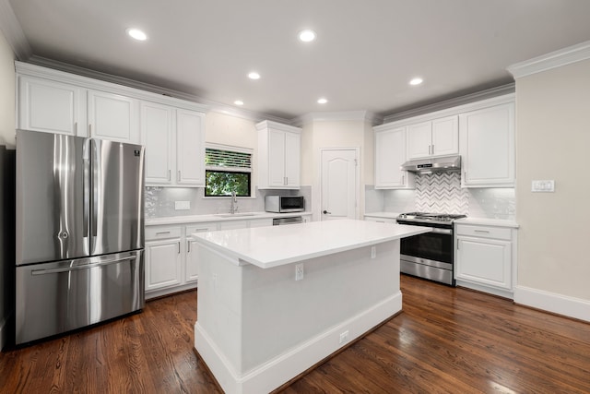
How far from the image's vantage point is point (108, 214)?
252cm

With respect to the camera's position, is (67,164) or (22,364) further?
(67,164)

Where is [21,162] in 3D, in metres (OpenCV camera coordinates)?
(-2.19, -0.27, 2.12)

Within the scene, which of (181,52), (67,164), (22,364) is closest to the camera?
(22,364)

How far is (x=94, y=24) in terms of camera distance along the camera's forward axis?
7.48 ft

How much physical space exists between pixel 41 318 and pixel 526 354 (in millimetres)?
3918

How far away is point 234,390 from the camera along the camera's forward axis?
61.4 inches

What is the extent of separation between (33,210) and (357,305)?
2813 mm

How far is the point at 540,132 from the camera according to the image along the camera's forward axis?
9.44 feet

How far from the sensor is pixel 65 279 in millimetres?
2297

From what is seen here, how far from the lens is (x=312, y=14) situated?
214 cm

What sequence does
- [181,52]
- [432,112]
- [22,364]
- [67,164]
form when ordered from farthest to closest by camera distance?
[432,112], [181,52], [67,164], [22,364]

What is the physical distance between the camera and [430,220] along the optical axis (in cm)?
374

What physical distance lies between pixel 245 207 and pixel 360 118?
8.35ft

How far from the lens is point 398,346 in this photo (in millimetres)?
2158

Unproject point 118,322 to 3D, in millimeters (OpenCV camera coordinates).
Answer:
(-1720, 1222, 2570)

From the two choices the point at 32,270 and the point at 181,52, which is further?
the point at 181,52

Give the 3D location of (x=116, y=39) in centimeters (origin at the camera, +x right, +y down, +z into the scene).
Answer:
(-168, -148, 248)

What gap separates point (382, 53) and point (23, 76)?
11.6 feet

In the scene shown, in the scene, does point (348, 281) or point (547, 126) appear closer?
point (348, 281)

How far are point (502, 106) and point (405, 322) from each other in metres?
2.93

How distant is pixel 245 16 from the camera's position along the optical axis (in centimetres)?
218

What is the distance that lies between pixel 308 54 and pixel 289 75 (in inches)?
20.7
